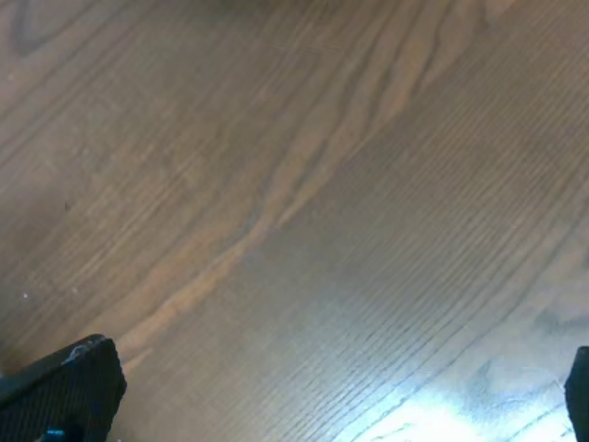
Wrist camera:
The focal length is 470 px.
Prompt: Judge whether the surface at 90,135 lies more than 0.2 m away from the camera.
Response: Yes.

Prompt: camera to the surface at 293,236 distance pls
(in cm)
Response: Approx. 36.4 cm.

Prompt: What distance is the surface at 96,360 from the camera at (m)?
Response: Approx. 0.094 m.

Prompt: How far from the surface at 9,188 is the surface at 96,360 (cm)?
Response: Approx. 37.3 cm.

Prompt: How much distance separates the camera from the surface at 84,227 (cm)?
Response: Approx. 39.5 cm.

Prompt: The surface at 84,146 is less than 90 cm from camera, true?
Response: Yes.

